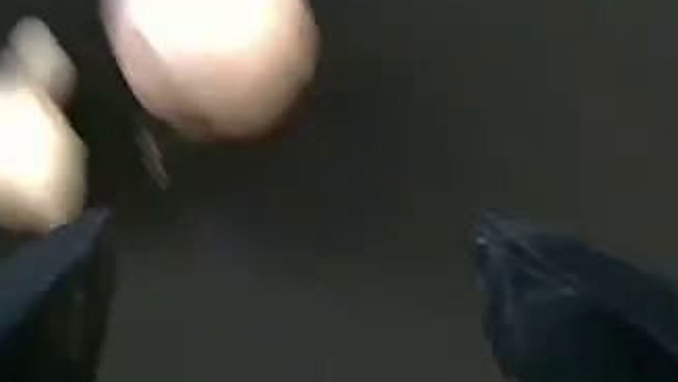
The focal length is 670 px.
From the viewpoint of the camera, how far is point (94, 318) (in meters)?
0.09

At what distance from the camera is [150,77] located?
14.1cm

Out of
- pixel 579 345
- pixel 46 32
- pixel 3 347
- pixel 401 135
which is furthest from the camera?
pixel 401 135

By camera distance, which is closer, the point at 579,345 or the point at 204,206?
the point at 579,345

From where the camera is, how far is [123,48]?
14.1 cm

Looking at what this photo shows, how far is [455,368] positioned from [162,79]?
114 millimetres

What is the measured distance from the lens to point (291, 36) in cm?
14.0

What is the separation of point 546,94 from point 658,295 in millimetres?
111

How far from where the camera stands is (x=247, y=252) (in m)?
0.18

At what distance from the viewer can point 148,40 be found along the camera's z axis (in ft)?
0.44

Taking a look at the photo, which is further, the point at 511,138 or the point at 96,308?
the point at 511,138

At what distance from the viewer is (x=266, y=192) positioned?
0.18 m

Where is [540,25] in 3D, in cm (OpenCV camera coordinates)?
(5.1, -4.3, 17.9)

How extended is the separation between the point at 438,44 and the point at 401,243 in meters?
0.05

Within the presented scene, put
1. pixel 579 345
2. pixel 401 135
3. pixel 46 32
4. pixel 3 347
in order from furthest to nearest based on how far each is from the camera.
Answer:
pixel 401 135 → pixel 46 32 → pixel 579 345 → pixel 3 347

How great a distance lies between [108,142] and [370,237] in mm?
73

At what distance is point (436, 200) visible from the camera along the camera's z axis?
0.18m

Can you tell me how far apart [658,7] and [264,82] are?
0.357ft

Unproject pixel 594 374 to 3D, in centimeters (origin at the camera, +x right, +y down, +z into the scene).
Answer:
(2.8, 2.0, 8.2)

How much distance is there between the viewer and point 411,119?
0.18 metres

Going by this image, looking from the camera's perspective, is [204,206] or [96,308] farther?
[204,206]

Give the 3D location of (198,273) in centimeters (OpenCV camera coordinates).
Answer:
(-3.8, 2.2, 17.8)
